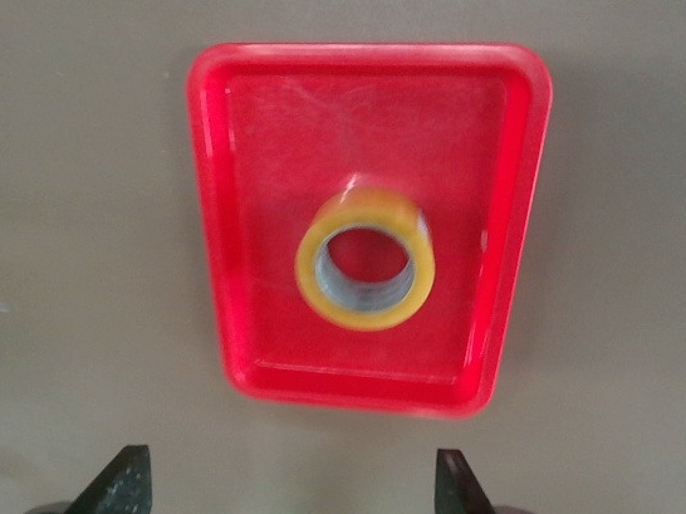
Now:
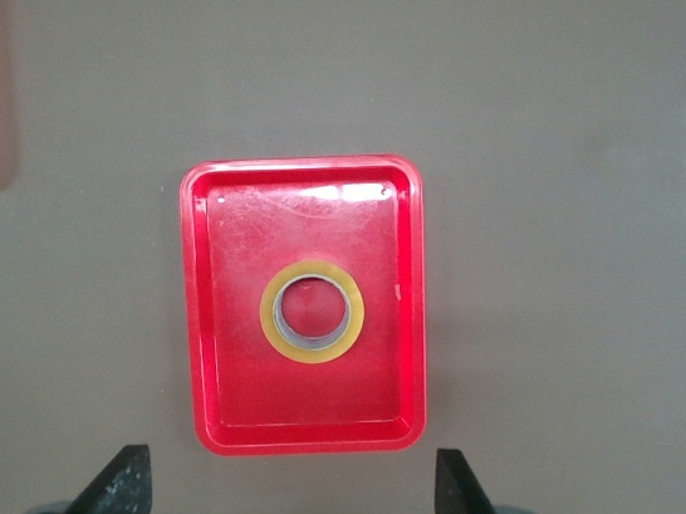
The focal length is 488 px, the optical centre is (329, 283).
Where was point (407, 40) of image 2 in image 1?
out of view
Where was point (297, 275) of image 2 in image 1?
[347, 223]
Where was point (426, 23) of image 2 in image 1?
out of view
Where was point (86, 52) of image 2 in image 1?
out of view
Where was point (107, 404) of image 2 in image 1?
[129, 328]
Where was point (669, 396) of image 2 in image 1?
out of view
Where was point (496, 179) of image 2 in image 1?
[678, 85]
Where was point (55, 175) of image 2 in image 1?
[24, 47]
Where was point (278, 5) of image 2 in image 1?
out of view
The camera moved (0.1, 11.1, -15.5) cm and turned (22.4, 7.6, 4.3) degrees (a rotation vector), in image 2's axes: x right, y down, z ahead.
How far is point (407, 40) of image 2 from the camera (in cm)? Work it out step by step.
In image 1: out of view, so can't triangulate
Depth ~ 54.7 cm
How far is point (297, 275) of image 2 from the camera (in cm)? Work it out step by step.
In image 1: (347, 223)
Lens distortion: small
Corrected for the turn = (347, 223) rotated by (-22.4, -7.6, -4.3) degrees = (284, 419)
Parallax in y = 419 - 275 = 144 px
Pixels from centre = 419 - 283 = 136 px
Depth = (focal length * move down - pixels from centre * move ahead) / parallax = (488 * 11.1 - 136 * (-15.5)) / 144 = (5416.8 - (-2108)) / 144 = 7524.8 / 144 = 52.3 cm
